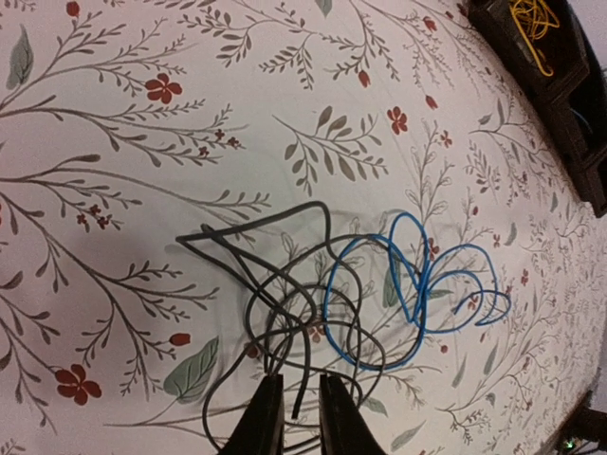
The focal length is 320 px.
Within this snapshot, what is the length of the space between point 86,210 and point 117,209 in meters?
0.012

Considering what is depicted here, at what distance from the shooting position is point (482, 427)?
0.708 feet

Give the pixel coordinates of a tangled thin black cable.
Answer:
(306, 366)

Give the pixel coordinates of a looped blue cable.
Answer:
(326, 308)

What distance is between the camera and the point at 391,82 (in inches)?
6.94

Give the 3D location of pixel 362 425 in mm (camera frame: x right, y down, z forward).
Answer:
(15, 48, 66)

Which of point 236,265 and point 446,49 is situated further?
point 446,49

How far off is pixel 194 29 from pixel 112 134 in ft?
0.201

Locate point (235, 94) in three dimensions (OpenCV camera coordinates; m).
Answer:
(-0.029, -0.057, 0.133)

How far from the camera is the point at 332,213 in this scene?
0.152 meters

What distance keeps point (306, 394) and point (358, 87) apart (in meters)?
0.161

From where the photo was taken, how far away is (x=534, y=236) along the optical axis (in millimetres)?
258

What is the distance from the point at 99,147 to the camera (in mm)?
107

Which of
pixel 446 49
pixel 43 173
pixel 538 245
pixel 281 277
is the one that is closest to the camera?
pixel 43 173

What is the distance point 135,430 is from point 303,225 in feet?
0.390

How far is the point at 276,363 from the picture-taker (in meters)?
0.135

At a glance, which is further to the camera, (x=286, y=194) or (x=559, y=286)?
(x=559, y=286)

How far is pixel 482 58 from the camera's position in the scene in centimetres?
23.5

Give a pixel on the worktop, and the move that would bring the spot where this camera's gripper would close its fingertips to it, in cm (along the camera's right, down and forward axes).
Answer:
(142, 191), offset (-6.1, -6.4, 2.1)

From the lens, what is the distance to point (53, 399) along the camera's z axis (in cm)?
9.1
